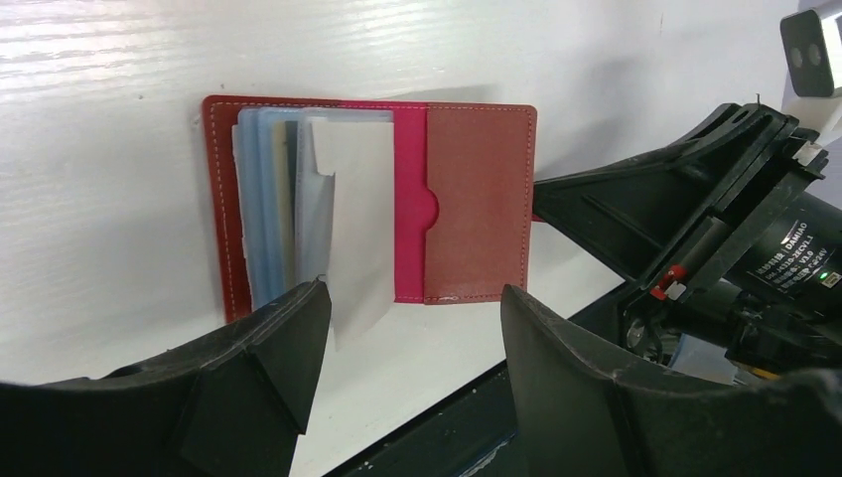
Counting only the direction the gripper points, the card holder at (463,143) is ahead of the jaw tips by 0.09 m.
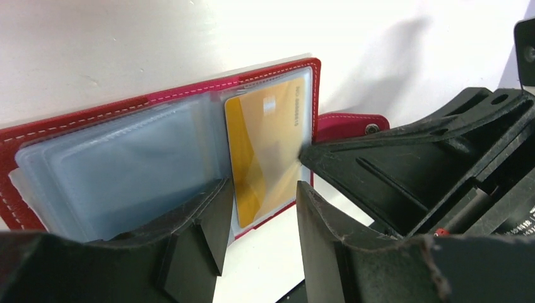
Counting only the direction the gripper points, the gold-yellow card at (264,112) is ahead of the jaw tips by 0.03 m.
